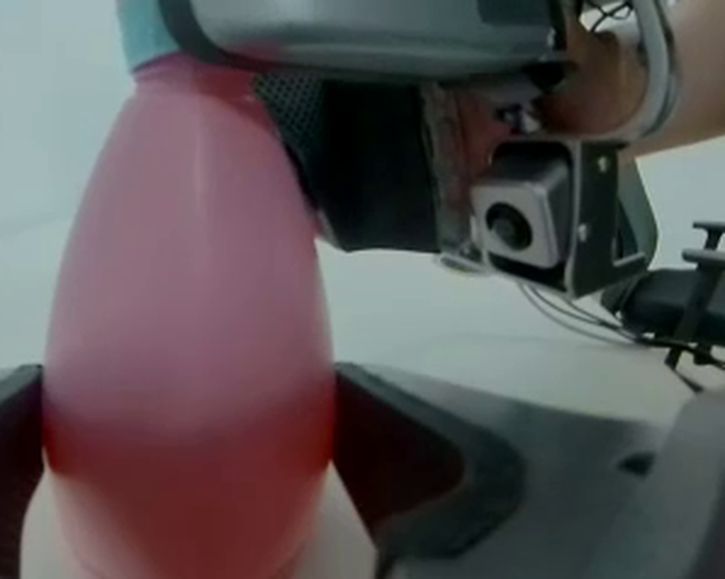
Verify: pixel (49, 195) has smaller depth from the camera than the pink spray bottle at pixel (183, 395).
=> No.
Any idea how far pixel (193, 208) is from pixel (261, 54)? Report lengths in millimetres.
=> Approx. 37 millimetres.
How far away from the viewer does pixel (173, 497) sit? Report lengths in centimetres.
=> Approx. 8.0 centimetres.
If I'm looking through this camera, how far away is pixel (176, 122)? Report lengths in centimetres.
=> Approx. 7.3 centimetres.
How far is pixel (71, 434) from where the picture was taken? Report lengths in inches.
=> Approx. 2.9 inches.
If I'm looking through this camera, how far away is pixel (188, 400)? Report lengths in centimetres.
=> Approx. 7.5 centimetres.
